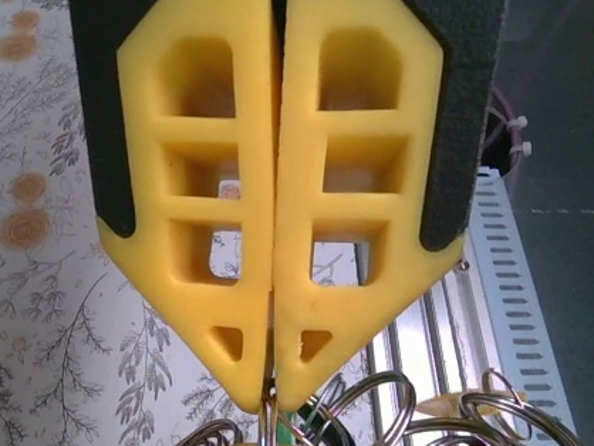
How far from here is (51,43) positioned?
0.54 meters

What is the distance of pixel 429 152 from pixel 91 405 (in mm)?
332

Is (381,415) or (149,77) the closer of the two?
(149,77)

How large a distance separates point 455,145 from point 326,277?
1.120 feet

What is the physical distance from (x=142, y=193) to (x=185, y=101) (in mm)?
16

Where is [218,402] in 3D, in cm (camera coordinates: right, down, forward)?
(-5.2, 11.8, 35.2)

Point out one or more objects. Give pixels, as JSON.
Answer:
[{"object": "keyring", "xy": [267, 436]}]

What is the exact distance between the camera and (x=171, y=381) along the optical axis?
35.7 cm

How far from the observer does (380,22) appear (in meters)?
0.07

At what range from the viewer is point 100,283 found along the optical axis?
0.39m

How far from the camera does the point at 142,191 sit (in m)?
0.08

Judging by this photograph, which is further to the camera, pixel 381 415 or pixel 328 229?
pixel 381 415

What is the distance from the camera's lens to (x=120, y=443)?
331 mm

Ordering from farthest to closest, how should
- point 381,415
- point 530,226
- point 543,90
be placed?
point 543,90 > point 530,226 > point 381,415

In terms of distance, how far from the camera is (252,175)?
0.252 feet

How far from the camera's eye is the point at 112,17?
0.07 meters

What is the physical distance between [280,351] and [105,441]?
0.30 m

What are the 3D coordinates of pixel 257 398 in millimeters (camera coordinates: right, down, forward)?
(-6, 27, 84)
